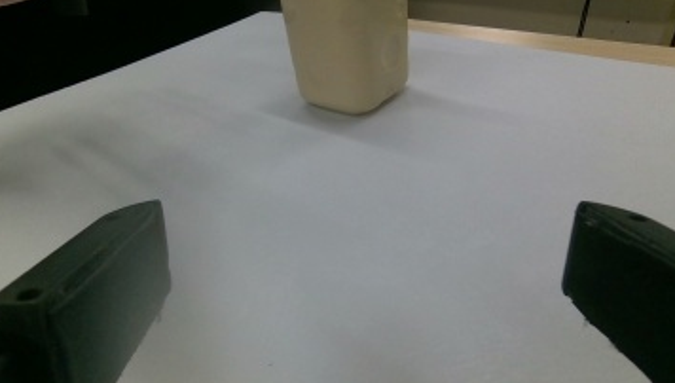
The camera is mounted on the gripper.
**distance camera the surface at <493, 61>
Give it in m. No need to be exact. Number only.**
0.40

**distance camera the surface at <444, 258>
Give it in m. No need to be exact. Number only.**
0.22

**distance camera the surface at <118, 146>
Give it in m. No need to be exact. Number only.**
0.37

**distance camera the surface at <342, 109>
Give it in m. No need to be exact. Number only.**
0.35

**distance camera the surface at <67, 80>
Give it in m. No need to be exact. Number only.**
0.66

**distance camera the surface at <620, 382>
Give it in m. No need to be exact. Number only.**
0.16

